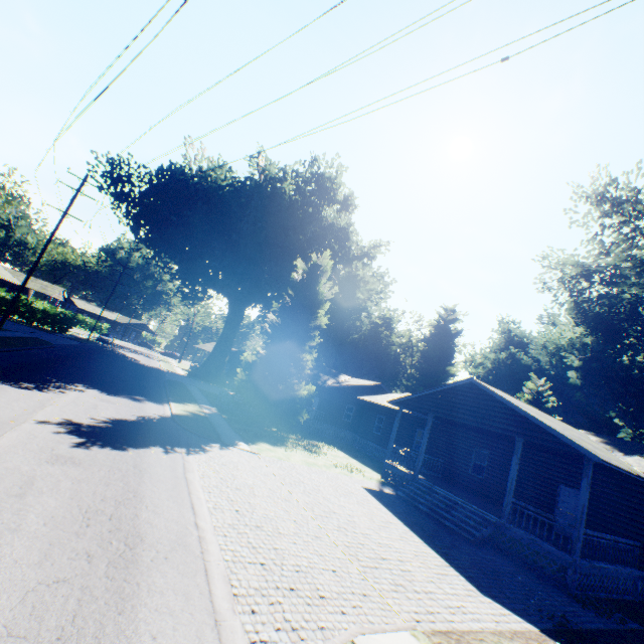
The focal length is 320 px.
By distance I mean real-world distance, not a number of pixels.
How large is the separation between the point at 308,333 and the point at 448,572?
51.8ft

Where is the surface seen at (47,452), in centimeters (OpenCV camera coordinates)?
(-655, 311, 769)

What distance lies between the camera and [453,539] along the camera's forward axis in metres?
12.1

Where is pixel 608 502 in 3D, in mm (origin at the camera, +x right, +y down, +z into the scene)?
(12780, 8063, 14375)

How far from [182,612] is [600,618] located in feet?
40.2

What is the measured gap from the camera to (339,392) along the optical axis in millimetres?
32125

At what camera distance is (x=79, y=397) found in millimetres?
13594

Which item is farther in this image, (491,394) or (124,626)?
(491,394)

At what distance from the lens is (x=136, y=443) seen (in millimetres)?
10438

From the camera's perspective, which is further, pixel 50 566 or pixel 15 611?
pixel 50 566

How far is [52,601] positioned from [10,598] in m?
0.43

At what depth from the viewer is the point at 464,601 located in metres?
7.59

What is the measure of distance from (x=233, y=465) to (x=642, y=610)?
1574 centimetres

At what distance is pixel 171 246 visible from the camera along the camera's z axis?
39156 millimetres

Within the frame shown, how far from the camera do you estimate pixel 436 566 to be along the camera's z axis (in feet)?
29.8

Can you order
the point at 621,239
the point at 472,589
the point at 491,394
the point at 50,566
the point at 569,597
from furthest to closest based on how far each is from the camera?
the point at 621,239 → the point at 491,394 → the point at 569,597 → the point at 472,589 → the point at 50,566

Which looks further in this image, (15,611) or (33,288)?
(33,288)

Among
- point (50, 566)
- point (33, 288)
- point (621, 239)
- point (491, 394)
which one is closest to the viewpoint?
point (50, 566)

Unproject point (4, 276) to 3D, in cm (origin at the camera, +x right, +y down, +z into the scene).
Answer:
(-5025, -725, 5097)

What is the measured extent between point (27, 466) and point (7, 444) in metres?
1.27

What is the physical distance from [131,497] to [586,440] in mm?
18869

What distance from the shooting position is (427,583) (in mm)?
7848

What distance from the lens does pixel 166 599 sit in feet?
14.8
